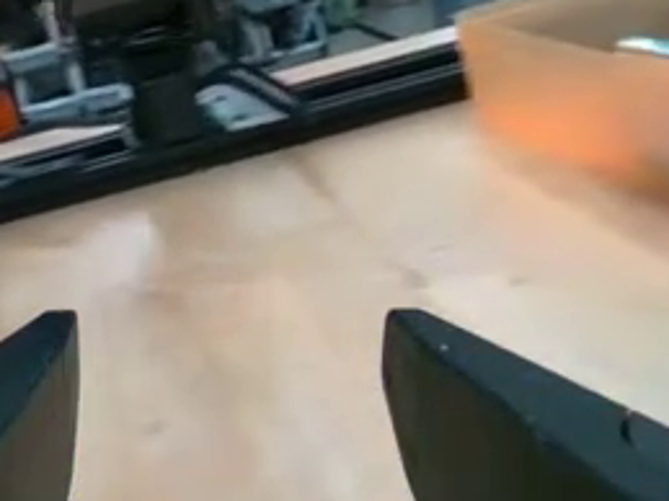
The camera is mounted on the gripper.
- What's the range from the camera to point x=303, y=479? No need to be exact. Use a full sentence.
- Looking through the camera, point x=303, y=479 is about 0.28 meters away.
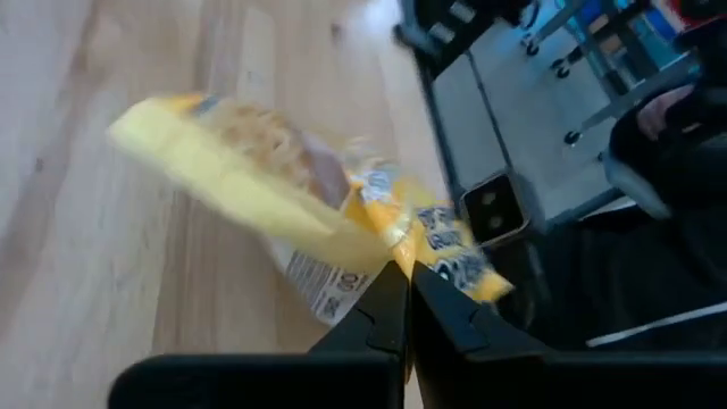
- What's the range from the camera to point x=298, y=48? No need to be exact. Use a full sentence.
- Looking through the camera, point x=298, y=48 is about 0.26 meters away.
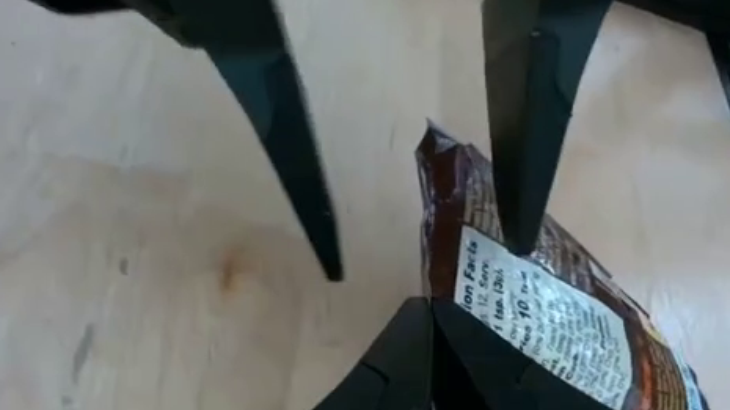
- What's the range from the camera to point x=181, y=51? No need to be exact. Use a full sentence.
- Looking through the camera, point x=181, y=51 is about 0.20 meters away.
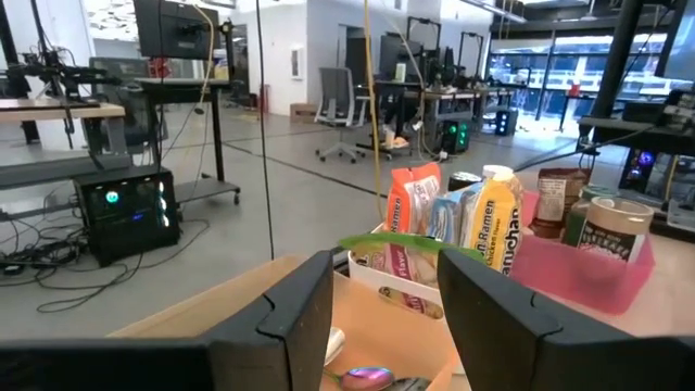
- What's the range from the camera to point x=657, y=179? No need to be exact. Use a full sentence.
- Looking through the camera, point x=657, y=179 is about 3.18 meters away.
